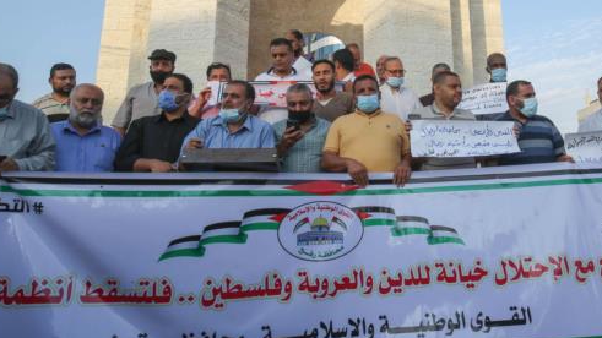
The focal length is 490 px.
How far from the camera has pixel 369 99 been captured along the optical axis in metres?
3.68

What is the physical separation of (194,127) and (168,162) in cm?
47

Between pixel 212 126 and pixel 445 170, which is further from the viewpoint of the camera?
pixel 212 126

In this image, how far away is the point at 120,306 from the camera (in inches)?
114

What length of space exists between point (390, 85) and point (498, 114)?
1.14 metres

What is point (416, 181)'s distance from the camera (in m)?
3.07

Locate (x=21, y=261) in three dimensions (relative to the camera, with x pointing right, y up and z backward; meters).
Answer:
(-1.42, -0.46, -2.92)

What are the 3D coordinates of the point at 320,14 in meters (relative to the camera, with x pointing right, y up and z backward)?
(0.61, 4.63, -14.35)

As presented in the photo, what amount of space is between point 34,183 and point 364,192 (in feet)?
6.03

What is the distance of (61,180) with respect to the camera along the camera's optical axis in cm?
303

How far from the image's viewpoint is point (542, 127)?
377cm

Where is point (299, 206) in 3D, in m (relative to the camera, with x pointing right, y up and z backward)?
(0.01, -0.22, -3.01)

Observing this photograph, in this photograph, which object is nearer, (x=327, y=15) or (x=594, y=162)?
(x=594, y=162)

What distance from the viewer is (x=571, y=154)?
3639 millimetres

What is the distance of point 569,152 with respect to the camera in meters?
3.64

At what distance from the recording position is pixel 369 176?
10.2 ft

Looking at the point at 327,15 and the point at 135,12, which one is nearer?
the point at 135,12

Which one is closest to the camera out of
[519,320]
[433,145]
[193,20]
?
[519,320]

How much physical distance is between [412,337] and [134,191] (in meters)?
1.79

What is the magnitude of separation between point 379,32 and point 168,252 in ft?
28.3

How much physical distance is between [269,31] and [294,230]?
12312 mm

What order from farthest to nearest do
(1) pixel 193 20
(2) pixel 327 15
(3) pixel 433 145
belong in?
(2) pixel 327 15
(1) pixel 193 20
(3) pixel 433 145

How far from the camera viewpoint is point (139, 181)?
3.03 meters
